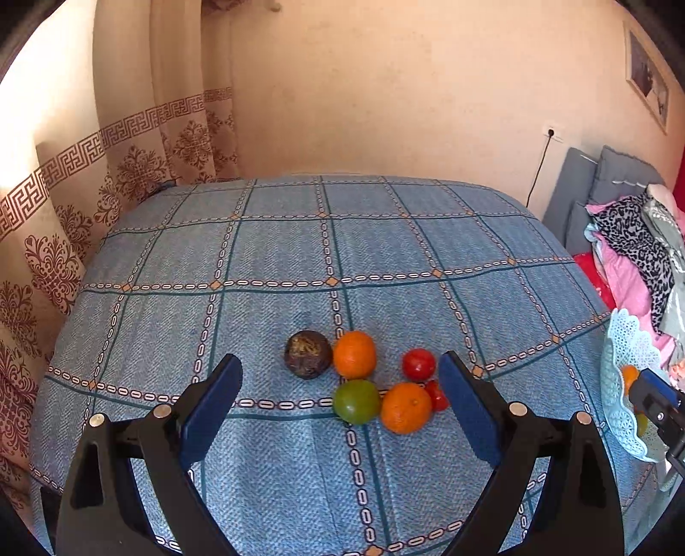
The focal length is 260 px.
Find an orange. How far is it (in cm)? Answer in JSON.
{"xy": [407, 408], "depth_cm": 16.7}
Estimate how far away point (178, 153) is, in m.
0.557
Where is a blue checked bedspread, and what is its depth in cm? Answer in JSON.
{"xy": [210, 271], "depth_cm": 27.9}
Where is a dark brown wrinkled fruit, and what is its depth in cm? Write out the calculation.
Location: (308, 356)
Opposite edges: (291, 370), (325, 336)
Span in pixels = sqrt((325 - 291)**2 + (370 - 336)**2) = 48 px
Actual span ~ 3.9 cm
Distance from the camera = focal length * actual span / span in pixels = 260 * 3.9 / 48 = 21.1 cm
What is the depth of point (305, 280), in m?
0.285
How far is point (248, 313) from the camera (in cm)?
24.5
